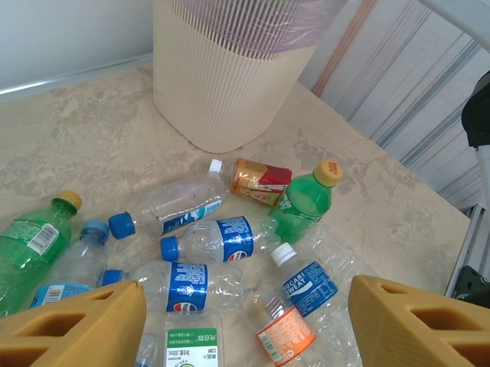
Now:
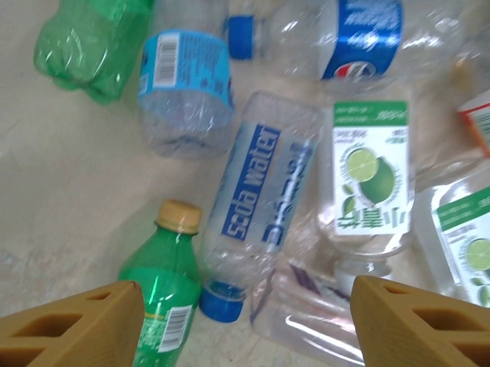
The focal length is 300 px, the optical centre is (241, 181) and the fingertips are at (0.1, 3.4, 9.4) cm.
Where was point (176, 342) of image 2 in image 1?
out of view
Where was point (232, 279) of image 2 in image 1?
out of view
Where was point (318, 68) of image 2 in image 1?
[163, 304]
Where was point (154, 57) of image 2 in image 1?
[42, 299]
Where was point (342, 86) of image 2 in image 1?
[179, 317]
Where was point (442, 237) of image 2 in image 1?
out of view
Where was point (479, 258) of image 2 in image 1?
out of view
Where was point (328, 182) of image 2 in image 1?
out of view
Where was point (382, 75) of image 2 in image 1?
[202, 310]
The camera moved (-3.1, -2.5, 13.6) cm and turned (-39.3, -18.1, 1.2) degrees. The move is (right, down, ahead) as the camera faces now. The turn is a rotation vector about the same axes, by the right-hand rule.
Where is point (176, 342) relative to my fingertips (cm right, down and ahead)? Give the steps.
In image 1: out of view, so can't triangulate
Depth ≈ 20.0 cm
Right of the camera ≈ -4.4 cm
Down from the camera ≈ 10.9 cm
Offset = (right, down, depth) − fingertips = (-4.4, 10.9, 20.0) − (0.1, 3.4, 9.4) = (-4.5, 7.5, 10.6) cm
Between the fingers? no
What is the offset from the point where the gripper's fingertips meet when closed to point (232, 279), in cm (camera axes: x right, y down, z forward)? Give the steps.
In image 1: out of view, so can't triangulate
Depth ≈ 20.6 cm
Right of the camera = (x − centre x) × depth / focal length = (232 − 241) × 20.6 / 300 = -0.6 cm
Down from the camera = (y − centre y) × depth / focal length = (279 − 181) × 20.6 / 300 = 6.7 cm
Offset = (right, down, depth) − fingertips = (-0.6, 6.7, 20.6) − (0.1, 3.4, 9.4) = (-0.7, 3.3, 11.2) cm
Between the fingers? no
